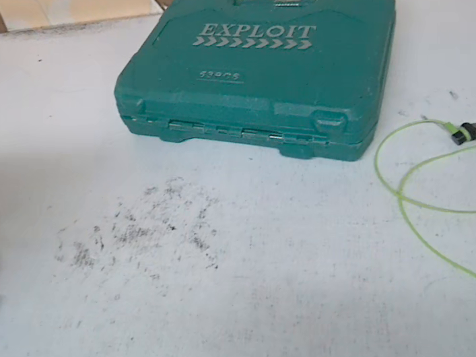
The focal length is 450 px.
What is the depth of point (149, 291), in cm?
35.8
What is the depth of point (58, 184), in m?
0.465
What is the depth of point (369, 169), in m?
0.383
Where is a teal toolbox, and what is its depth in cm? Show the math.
Location: (262, 71)
Opposite edges: (129, 61), (385, 73)
Size in the image = √((385 − 129)² + (73 − 61)²) = 256 px
Actual size ≈ 24.9 cm
Depth = focal length × actual size ÷ size in the image = 450 × 24.9 ÷ 256 = 43.8 cm
